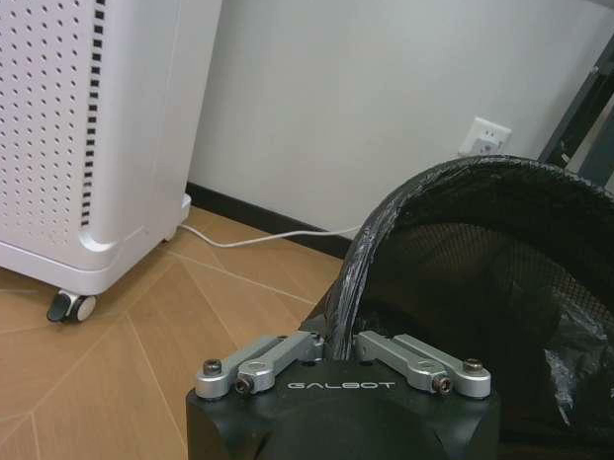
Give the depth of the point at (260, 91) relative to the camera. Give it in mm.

~878 millimeters

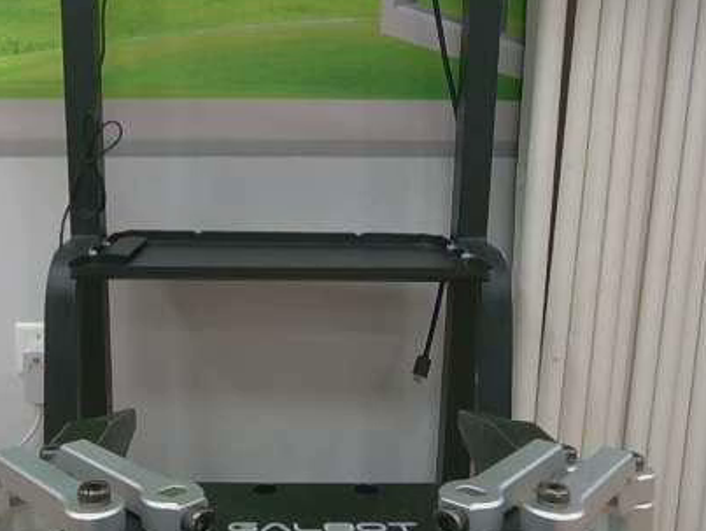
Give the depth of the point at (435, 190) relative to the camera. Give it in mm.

~1064 millimeters

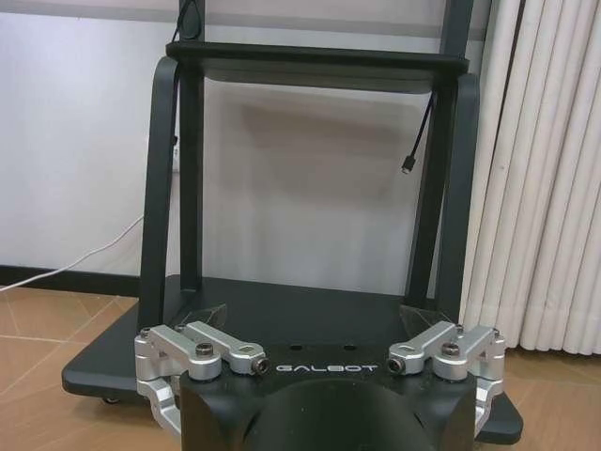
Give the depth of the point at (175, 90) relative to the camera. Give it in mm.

~637 millimeters

